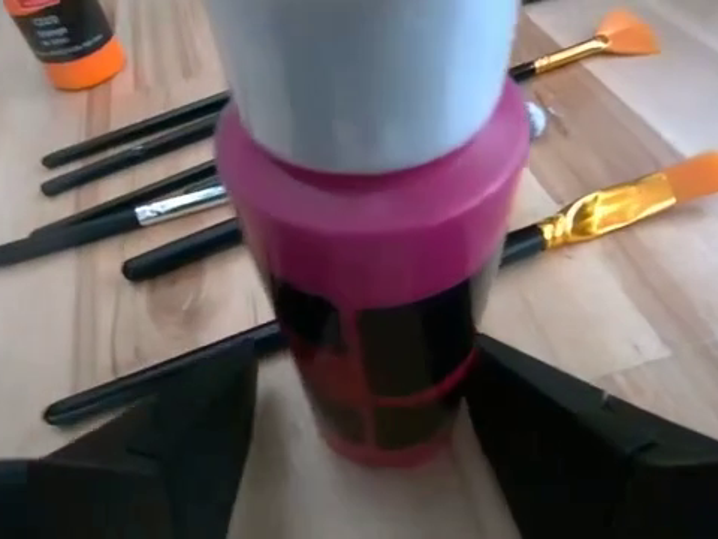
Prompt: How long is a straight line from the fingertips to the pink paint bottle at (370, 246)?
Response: 7cm

